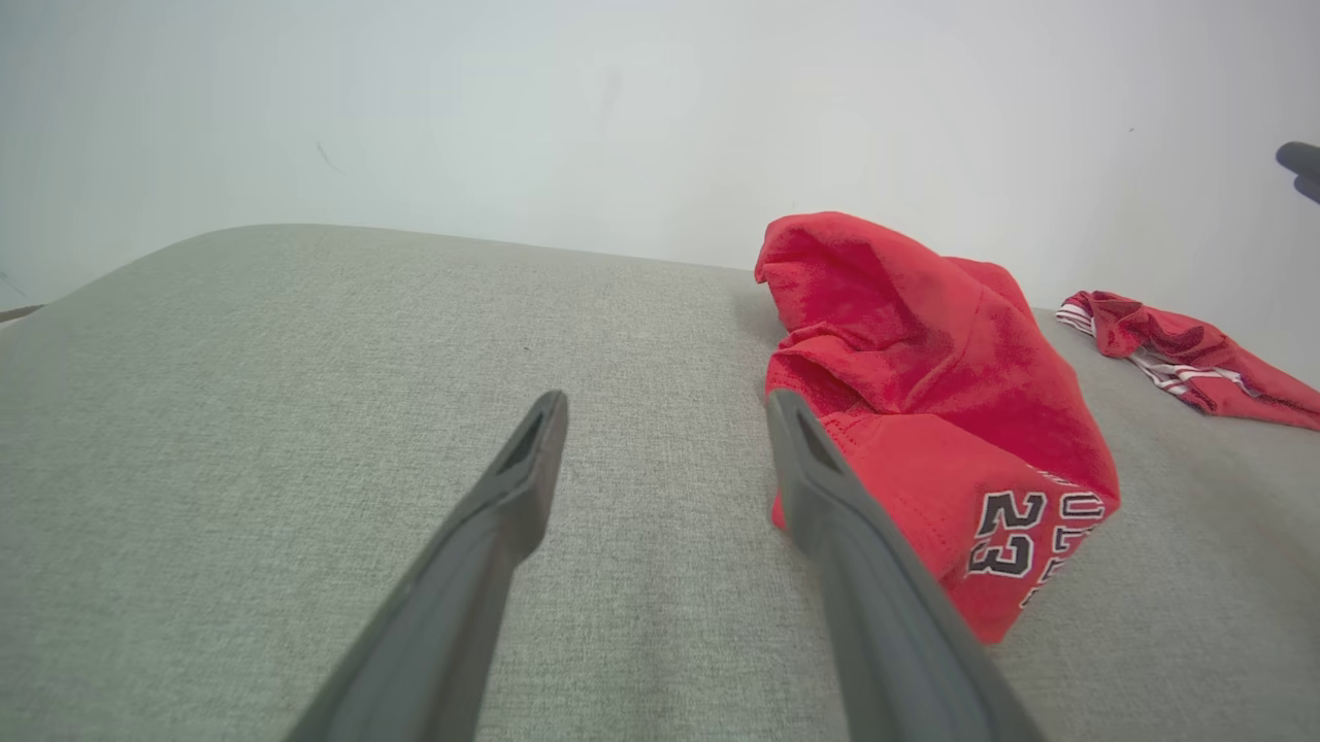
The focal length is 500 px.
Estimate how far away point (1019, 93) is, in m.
0.541
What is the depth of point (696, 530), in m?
0.198
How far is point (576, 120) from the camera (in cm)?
52.8
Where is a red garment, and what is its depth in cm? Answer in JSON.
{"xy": [923, 367], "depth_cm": 22.8}
